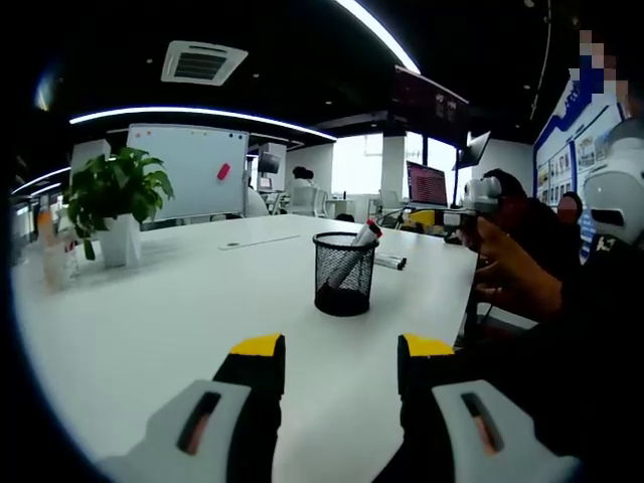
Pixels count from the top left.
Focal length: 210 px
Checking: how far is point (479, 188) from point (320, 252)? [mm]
About 327 millimetres
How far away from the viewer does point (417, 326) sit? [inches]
About 9.9 inches
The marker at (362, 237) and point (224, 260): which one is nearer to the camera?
The marker at (362, 237)
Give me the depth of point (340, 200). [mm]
About 5221 millimetres
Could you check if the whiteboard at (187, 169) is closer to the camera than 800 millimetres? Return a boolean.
False
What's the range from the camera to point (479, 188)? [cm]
About 33.5 centimetres
